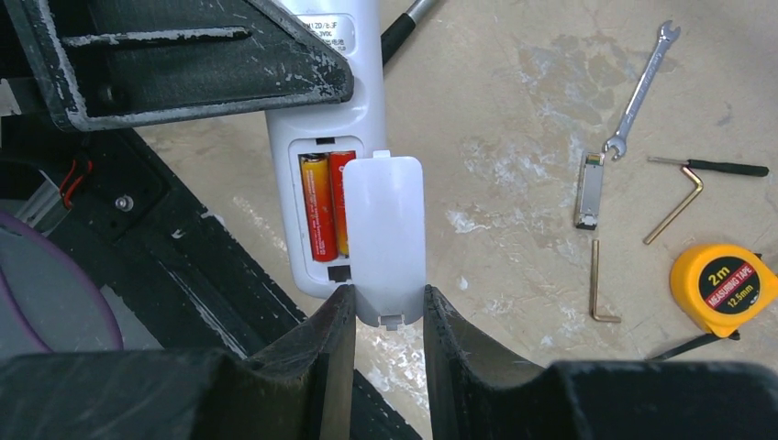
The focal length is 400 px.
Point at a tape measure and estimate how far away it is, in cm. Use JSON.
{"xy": [722, 280], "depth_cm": 27.2}
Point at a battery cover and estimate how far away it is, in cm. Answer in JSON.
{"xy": [384, 178], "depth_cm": 13.5}
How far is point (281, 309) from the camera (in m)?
0.324
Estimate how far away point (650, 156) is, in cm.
29.6
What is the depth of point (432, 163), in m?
0.310
